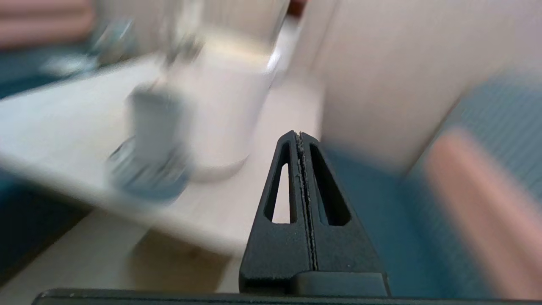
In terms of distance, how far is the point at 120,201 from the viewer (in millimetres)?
418

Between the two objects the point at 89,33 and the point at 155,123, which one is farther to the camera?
the point at 89,33

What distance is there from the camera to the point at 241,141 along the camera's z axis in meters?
0.531

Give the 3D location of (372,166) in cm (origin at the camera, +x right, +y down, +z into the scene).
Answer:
(52.8, 6.6, 142.7)

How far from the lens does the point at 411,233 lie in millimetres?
1049

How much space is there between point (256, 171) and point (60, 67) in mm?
1357

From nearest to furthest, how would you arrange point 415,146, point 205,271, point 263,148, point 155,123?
1. point 155,123
2. point 263,148
3. point 205,271
4. point 415,146

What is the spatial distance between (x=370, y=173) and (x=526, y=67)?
0.831 m

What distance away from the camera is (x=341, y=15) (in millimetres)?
1245

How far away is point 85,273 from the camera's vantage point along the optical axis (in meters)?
0.977

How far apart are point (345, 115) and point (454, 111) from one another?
510 mm

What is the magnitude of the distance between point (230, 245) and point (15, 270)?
3.078ft

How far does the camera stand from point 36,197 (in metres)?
0.829

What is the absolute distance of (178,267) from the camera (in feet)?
3.552

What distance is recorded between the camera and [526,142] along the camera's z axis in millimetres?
880

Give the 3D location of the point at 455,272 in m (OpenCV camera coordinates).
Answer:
(0.647, 0.418, 0.952)
